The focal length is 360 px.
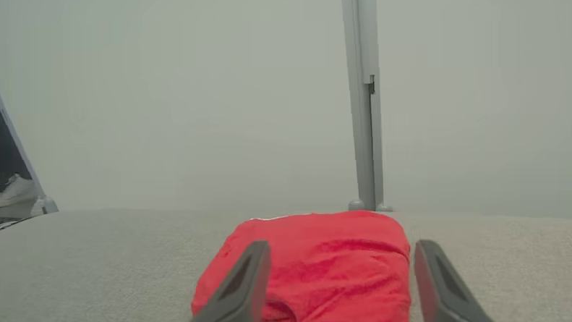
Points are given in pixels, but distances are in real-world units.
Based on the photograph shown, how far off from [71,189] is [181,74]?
562 mm

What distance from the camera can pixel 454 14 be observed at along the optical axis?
607 mm

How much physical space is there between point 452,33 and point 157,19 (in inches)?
23.74

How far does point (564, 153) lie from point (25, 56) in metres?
1.251

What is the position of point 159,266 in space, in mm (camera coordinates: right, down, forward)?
(-132, 111, 379)

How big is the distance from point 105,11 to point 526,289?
95.8 centimetres

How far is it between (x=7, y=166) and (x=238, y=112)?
5.897 feet

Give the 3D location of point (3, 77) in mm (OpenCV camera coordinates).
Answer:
(-748, -217, 1072)

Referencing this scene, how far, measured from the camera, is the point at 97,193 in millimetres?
1103

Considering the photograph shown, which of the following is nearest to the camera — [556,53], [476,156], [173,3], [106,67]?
[556,53]

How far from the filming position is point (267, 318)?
23.9cm

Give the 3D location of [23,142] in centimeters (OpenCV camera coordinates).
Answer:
(-75.3, -4.6, 113.5)

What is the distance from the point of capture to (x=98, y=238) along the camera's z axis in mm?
489

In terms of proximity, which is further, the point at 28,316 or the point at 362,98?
the point at 362,98

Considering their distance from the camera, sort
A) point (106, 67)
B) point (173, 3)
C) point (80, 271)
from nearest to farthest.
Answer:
1. point (80, 271)
2. point (173, 3)
3. point (106, 67)

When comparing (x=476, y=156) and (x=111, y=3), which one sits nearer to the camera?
(x=476, y=156)

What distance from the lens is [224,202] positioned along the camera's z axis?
94.7 centimetres

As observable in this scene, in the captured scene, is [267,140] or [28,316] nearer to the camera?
[28,316]

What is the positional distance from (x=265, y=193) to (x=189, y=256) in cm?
50.1

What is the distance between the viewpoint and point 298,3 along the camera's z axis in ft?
2.365

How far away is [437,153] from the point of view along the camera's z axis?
684 millimetres

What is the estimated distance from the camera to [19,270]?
0.432 meters

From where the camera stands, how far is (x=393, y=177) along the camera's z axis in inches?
29.06
